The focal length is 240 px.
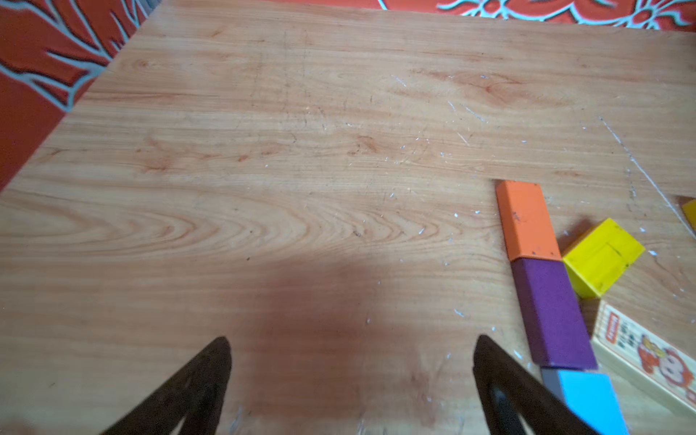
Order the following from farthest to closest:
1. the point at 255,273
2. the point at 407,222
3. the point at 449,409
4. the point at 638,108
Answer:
1. the point at 638,108
2. the point at 407,222
3. the point at 255,273
4. the point at 449,409

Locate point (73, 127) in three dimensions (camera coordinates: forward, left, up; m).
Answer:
(0.224, 0.258, 0.071)

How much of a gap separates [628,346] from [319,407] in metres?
0.188

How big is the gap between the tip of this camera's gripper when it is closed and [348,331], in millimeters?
62

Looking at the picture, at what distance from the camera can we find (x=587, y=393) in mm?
134

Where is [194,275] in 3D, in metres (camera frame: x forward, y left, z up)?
(0.166, 0.107, -0.042)

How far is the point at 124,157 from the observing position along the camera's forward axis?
0.211 metres

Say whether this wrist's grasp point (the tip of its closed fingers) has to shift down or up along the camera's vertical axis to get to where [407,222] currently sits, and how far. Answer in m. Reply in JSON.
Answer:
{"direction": "up", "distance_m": 0.042}

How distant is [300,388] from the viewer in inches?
5.47

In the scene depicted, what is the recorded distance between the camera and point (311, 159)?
21.7 cm

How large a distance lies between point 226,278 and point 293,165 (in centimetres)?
9.9

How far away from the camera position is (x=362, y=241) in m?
0.182

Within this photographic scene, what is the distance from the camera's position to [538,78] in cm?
28.7

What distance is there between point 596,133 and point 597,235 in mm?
132

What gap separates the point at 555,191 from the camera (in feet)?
0.694

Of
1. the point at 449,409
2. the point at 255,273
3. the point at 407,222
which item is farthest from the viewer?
the point at 407,222

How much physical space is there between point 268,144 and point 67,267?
16.1cm

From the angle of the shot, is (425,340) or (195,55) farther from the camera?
(195,55)

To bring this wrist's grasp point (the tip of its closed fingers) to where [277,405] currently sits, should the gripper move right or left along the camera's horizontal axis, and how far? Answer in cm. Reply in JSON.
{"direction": "left", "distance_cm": 4.2}

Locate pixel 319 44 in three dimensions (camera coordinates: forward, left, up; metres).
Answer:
(0.304, 0.041, 0.193)

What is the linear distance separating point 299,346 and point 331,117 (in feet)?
0.622

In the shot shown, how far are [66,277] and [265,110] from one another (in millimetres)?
189

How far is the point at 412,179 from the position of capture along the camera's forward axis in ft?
0.693

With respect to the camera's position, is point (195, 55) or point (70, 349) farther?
point (195, 55)

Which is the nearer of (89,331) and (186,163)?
(89,331)

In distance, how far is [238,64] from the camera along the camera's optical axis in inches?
10.98

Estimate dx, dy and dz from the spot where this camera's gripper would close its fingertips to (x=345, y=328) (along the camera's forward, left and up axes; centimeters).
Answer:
(5.9, 0.5, -2.0)
